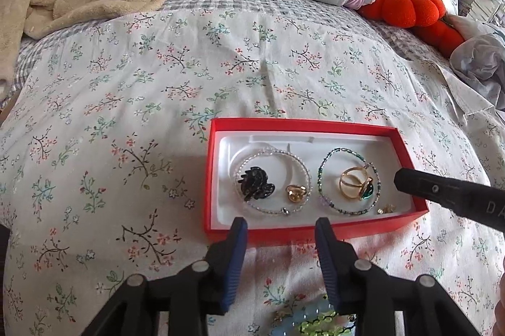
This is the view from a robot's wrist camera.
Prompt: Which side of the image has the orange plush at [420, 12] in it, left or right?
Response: Right.

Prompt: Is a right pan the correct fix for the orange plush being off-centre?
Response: Yes.

